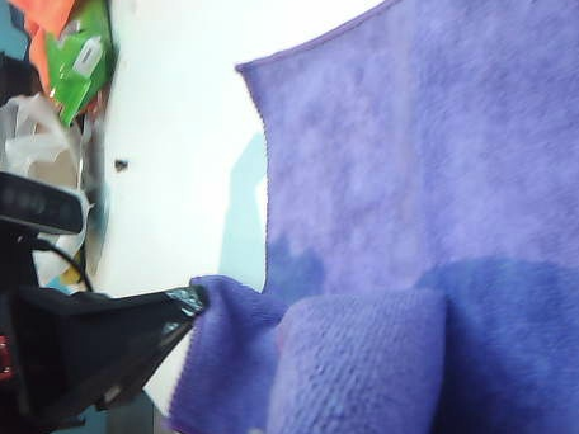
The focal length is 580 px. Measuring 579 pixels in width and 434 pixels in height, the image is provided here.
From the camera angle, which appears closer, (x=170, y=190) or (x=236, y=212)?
(x=236, y=212)

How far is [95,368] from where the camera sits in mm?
267

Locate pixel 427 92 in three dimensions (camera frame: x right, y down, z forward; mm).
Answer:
(54, -49, 224)

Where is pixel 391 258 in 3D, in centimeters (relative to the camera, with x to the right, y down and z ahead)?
(4.3, 1.8, 24.3)

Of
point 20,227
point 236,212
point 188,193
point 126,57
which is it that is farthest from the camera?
point 126,57

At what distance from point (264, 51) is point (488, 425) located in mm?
258

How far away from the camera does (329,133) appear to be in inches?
11.39

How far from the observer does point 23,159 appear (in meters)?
0.76

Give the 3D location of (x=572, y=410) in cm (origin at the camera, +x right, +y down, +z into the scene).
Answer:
(8.2, 5.6, 16.3)

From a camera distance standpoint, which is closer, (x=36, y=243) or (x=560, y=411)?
(x=560, y=411)

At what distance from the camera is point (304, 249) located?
12.25 inches

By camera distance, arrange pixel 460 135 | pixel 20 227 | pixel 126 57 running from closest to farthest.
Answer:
1. pixel 460 135
2. pixel 20 227
3. pixel 126 57

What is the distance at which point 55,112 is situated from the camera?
78.7cm

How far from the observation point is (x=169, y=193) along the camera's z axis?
1.749 ft

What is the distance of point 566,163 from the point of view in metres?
0.17

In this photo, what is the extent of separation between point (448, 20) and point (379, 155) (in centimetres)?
6.3

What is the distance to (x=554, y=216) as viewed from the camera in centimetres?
17.2

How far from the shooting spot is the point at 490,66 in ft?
0.64

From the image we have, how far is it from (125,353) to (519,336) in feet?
0.57

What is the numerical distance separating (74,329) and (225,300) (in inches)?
2.69

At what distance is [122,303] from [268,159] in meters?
0.13

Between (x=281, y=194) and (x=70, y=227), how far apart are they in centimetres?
11.9

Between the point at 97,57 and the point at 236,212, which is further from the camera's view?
the point at 97,57
